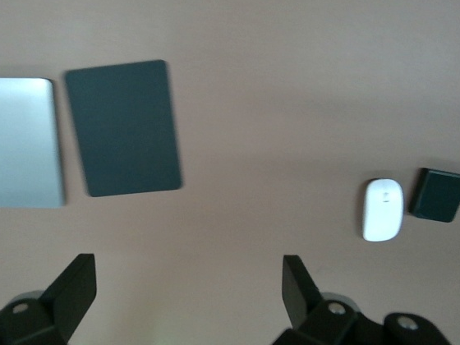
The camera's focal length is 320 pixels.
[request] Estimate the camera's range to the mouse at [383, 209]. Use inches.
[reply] 20.4 inches
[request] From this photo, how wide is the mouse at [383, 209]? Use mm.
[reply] 65 millimetres
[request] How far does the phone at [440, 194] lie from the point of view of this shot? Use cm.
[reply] 52.6 centimetres
